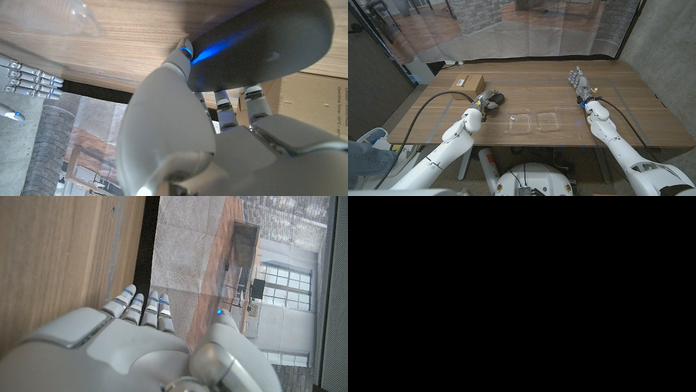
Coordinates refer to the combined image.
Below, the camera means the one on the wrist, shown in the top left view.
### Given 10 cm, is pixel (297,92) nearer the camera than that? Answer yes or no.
No.

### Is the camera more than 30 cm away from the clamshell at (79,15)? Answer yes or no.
No.

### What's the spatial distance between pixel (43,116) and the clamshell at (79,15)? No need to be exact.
87 cm.

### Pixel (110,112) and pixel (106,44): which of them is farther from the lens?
Pixel (110,112).

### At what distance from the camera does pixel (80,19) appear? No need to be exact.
16 cm.

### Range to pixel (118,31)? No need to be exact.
17 cm.

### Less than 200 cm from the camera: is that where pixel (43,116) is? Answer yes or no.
Yes.

